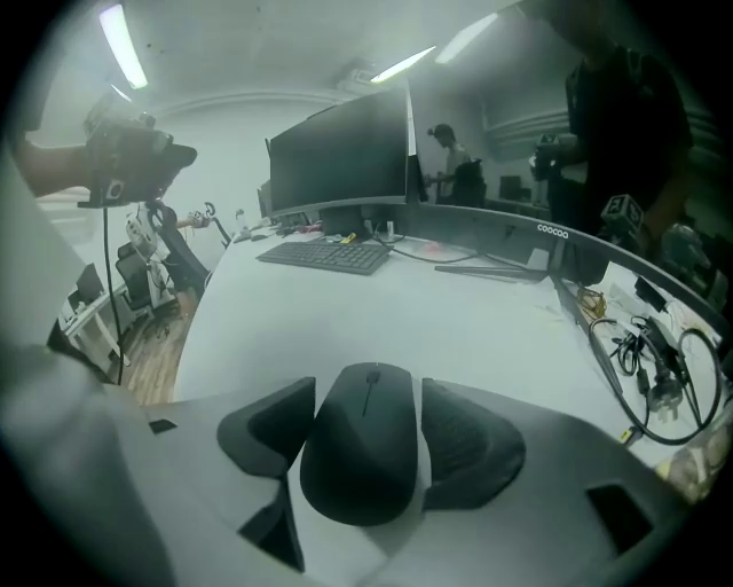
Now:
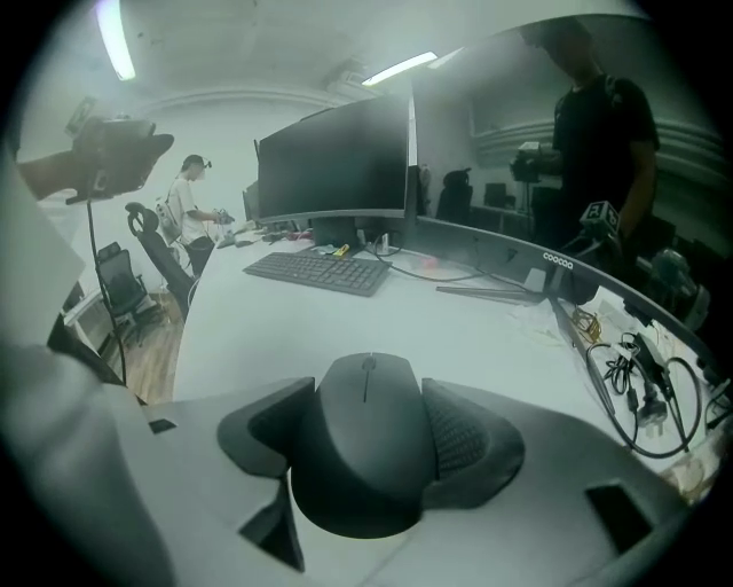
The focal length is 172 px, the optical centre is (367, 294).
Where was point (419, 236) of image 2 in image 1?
[423, 222]
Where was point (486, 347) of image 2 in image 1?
[478, 318]
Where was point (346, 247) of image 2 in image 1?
[353, 235]
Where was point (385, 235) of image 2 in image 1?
[390, 223]
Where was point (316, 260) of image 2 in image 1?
[323, 247]
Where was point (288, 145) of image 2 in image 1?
[296, 141]
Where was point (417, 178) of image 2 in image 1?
[417, 166]
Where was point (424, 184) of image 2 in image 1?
[425, 172]
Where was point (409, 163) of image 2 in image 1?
[409, 152]
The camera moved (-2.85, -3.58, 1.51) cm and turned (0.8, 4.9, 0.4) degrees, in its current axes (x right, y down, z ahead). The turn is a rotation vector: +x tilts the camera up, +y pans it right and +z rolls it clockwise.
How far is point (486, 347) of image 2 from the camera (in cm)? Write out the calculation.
Same point in image 1: (478, 318)
Lens distortion: too large to triangulate
Depth by eye ≈ 18.9 cm
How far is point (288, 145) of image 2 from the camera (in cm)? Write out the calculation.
Same point in image 1: (296, 141)
Lens distortion: too large to triangulate
Depth by eye ≈ 42.4 cm
